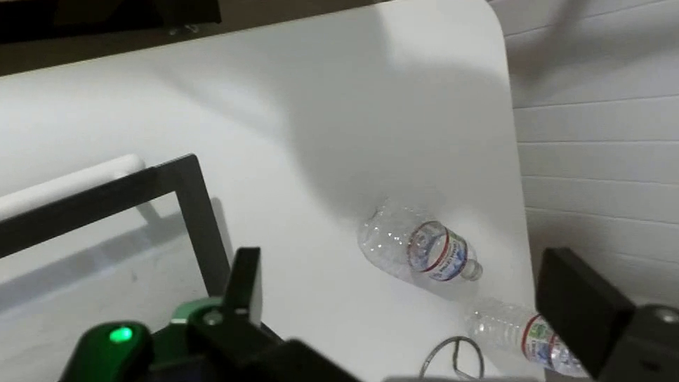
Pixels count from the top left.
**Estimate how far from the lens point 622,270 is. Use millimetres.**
About 1100 mm

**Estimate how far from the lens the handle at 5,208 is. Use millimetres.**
About 379 mm

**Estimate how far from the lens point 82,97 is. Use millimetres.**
About 430 mm

